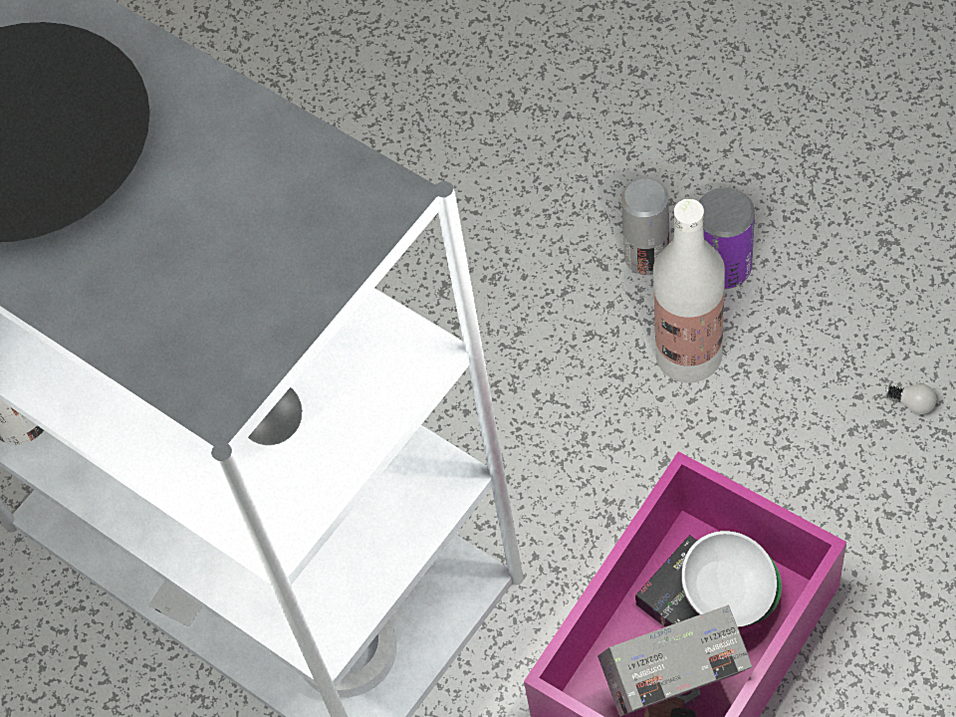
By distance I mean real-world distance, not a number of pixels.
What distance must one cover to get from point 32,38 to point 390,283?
0.838 m

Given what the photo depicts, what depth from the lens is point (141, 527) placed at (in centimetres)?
204.2

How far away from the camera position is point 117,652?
2.270 meters

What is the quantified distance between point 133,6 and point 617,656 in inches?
45.67

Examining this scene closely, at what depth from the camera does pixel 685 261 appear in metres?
2.174

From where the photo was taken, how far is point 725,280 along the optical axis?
2.400 m

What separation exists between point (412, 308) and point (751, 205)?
1.363ft

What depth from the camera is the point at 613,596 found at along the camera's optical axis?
2200 millimetres

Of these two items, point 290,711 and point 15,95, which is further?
point 290,711

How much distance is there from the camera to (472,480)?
2.034 metres

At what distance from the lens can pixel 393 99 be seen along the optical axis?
2.595 meters

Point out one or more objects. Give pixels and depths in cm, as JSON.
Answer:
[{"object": "bottle", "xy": [688, 300], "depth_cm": 220.5}, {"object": "box", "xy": [674, 660], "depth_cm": 204.2}]

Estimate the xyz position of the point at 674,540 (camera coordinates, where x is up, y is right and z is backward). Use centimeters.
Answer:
(-19.8, 21.5, -227.2)

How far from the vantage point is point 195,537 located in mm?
2031

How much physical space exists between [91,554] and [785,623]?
77.2 cm

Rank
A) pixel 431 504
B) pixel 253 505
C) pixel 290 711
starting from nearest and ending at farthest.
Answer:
pixel 253 505, pixel 431 504, pixel 290 711

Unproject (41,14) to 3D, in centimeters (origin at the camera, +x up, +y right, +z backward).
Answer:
(28.4, -36.0, -171.7)

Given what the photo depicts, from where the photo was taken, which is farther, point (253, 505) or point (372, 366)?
point (372, 366)
